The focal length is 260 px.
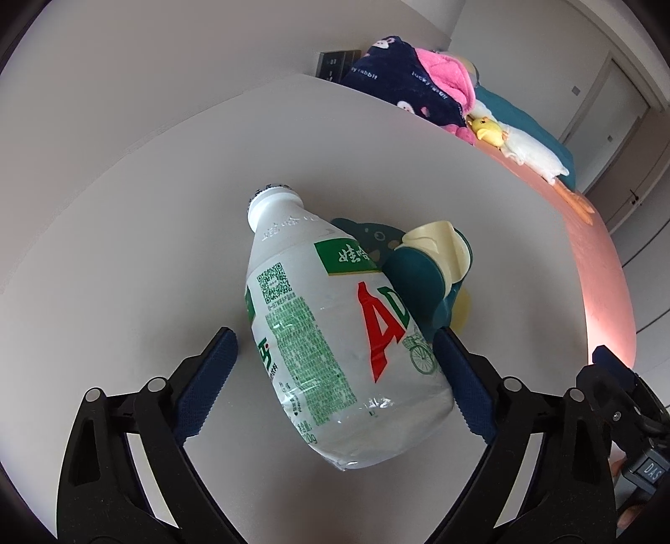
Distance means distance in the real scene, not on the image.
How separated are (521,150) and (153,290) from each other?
1666 millimetres

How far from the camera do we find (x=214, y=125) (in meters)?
0.213

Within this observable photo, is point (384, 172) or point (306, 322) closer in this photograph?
point (306, 322)

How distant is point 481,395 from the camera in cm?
6.5

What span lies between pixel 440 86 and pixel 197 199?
0.497m

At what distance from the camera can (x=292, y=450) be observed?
0.308 feet

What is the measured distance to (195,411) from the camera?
0.068m

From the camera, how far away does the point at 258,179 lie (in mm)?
180

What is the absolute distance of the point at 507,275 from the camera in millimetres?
184

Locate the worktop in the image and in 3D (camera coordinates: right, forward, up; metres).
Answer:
(168, 234), at (-0.106, 0.139, 0.020)

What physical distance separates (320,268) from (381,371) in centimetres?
4.3

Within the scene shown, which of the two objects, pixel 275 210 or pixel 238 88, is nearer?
pixel 275 210

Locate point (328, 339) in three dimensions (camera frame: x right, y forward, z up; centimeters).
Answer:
(-0.3, 8.2, -2.4)

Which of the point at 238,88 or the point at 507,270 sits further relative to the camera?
the point at 238,88

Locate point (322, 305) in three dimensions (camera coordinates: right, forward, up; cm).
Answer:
(-0.5, 8.8, -1.3)

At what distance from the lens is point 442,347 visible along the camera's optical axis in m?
0.096

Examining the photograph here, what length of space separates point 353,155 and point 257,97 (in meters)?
0.165

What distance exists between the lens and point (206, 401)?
0.077 metres
